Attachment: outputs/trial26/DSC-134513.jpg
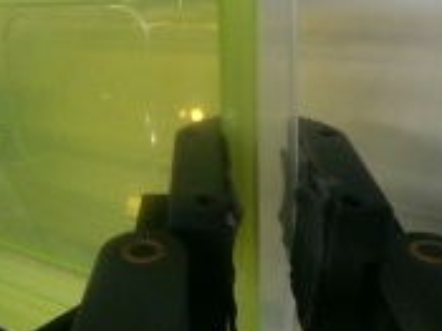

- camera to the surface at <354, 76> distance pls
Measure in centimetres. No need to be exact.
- Approximately 16 centimetres.
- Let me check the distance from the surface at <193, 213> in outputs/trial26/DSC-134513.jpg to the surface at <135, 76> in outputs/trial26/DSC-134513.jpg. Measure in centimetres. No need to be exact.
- ~7 centimetres
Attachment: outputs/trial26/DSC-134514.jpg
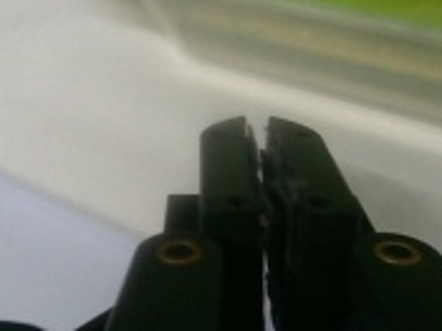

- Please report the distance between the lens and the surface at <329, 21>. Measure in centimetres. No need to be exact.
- That's 16 centimetres.
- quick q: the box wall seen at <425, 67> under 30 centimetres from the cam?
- Yep.
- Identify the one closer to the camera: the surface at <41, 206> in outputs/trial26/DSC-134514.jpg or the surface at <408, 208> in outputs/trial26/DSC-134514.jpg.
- The surface at <408, 208> in outputs/trial26/DSC-134514.jpg, it seems.
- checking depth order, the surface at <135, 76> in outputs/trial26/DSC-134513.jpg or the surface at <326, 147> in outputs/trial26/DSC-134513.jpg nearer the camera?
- The nearer one is the surface at <326, 147> in outputs/trial26/DSC-134513.jpg.
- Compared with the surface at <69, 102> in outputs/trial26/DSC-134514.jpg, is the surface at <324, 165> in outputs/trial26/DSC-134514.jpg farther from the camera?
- Nope.
